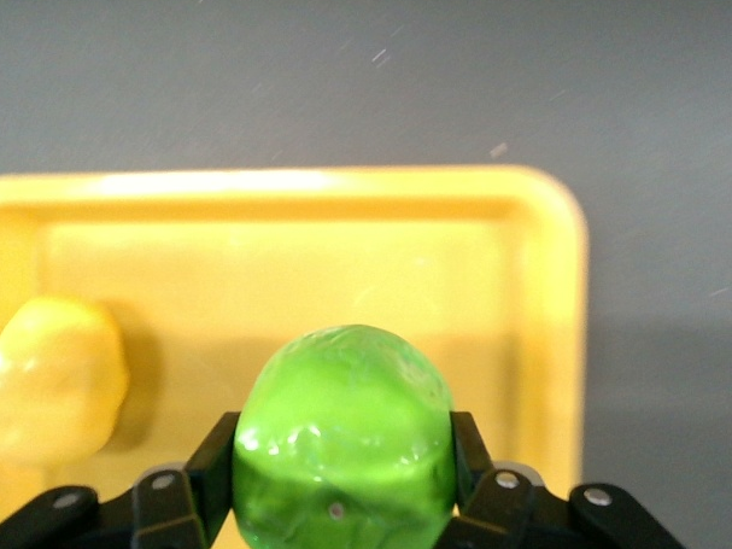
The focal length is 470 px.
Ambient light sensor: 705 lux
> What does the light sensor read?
705 lux
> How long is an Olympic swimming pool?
An Olympic swimming pool is 50 metres long.
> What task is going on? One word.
Grasping
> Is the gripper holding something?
Yes, the gripper is holding something between its fingers.
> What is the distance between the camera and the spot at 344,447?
12.1 cm
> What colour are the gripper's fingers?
The gripper's fingers are black.
